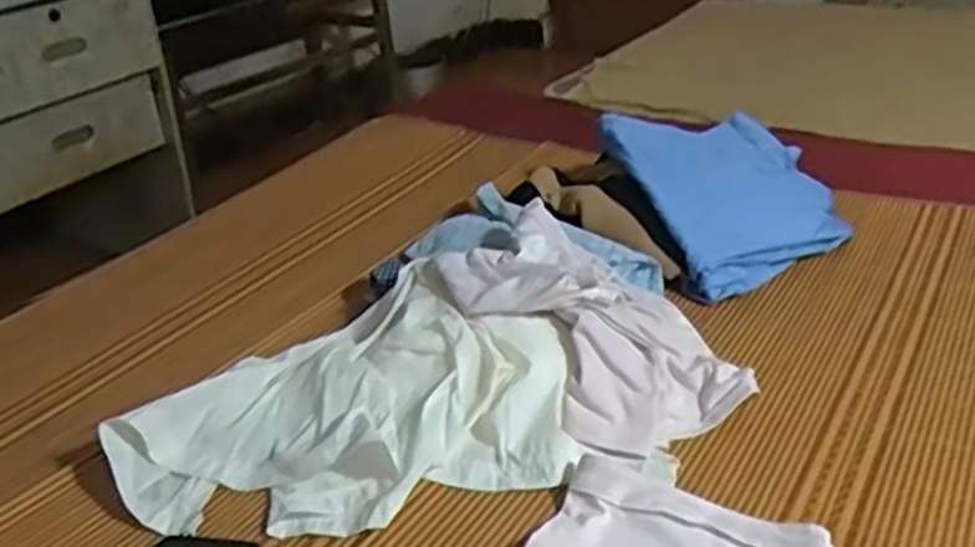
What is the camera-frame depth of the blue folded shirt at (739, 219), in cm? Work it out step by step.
Edge pixels: (611, 114), (716, 303)
Real span across the view ≈ 26.2 cm
Apparent span = √((716 − 611)² + (303 − 114)²) = 216 px
Focal length ≈ 890 px
Distance = focal length × real span ÷ apparent span = 890 × 26.2 ÷ 216 = 108.0 cm
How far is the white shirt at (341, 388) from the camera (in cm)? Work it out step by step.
Edge pixels: (110, 467), (566, 355)
Real span across the view ≈ 39.8 cm
Apparent span = √((566 − 110)² + (467 − 355)²) = 470 px
Distance = focal length × real span ÷ apparent span = 890 × 39.8 ÷ 470 = 75.4 cm
